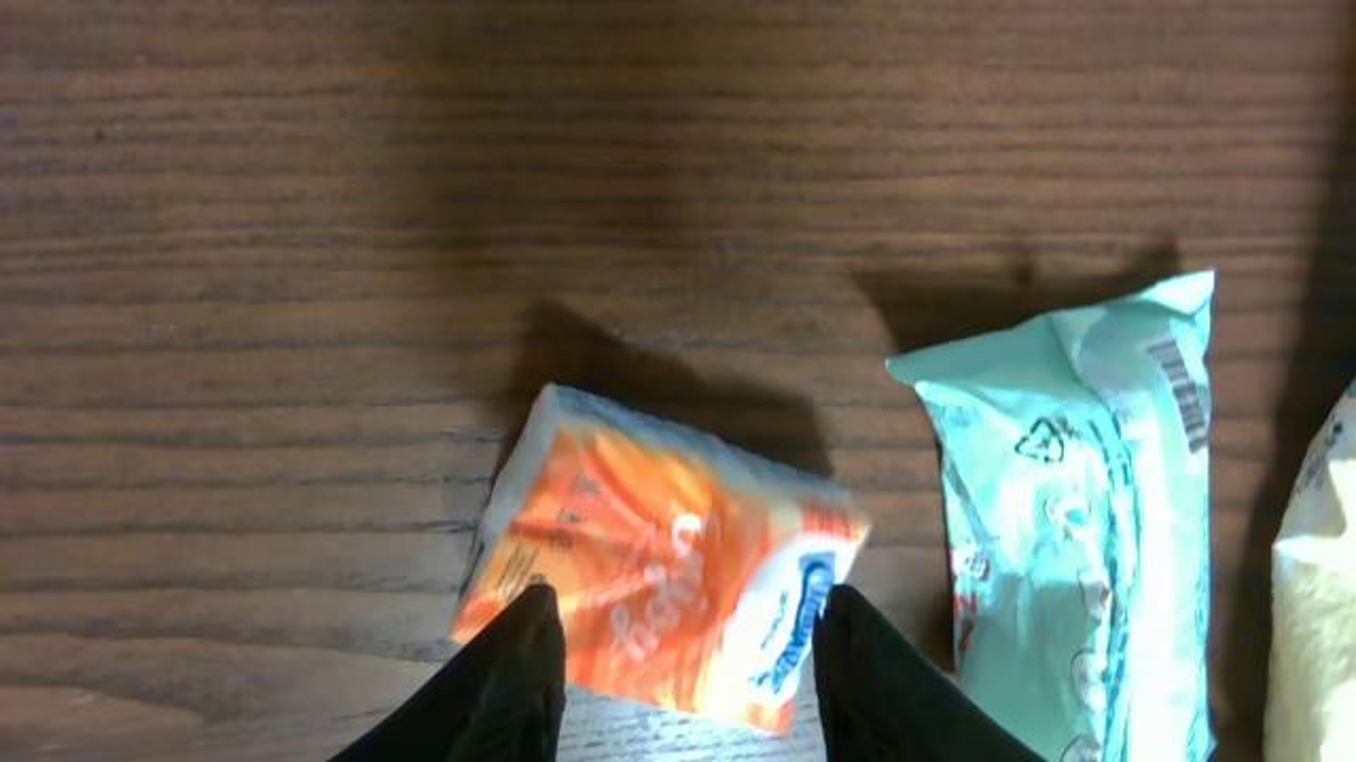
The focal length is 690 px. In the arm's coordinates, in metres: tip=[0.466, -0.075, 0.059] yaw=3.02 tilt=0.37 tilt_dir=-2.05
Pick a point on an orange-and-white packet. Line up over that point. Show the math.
Orange-and-white packet: pixel (689, 540)
Spot straight below the gripper: (653, 540)
Offset right in the image ≈ 0.007 m
Offset up in the image ≈ 0.000 m
Image right, in the arm's axes = (cos(yaw), sin(yaw)) = (cos(3.02), sin(3.02)) = (-0.993, 0.121)
Image up, in the arm's axes = (-sin(yaw), cos(yaw)) = (-0.121, -0.993)
Move = offset right × image right + offset up × image up = 0.007 × (-0.993, 0.121) + 0.000 × (-0.121, -0.993) = (-0.007, 0.001) m
Target = tip + move = (0.466, -0.075) + (-0.007, 0.001) = (0.459, -0.074) m
Distance to move = √((-0.007)² + 0.001²) = 0.007 m
Already lined up (within 0.02 m)? 0.007 < 0.02, so yes
